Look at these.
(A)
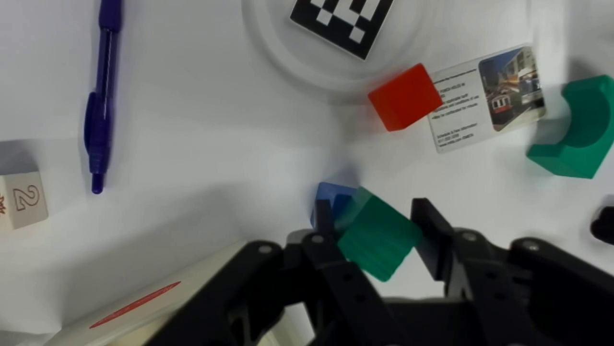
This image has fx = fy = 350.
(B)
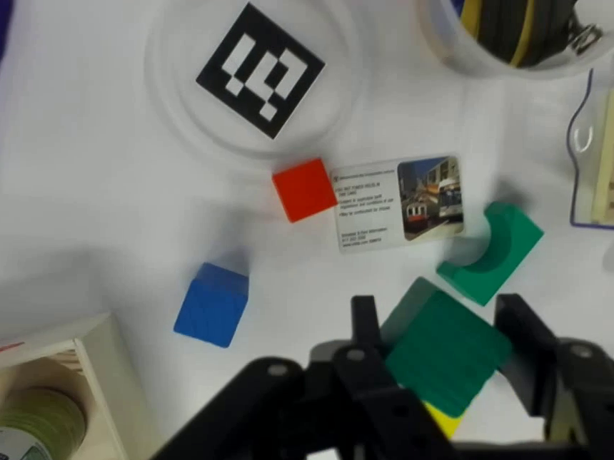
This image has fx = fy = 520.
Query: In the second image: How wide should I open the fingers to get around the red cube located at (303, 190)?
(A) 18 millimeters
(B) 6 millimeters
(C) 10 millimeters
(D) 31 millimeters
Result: D
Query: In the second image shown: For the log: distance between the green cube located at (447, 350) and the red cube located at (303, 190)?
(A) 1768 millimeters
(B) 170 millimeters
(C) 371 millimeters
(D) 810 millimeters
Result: B
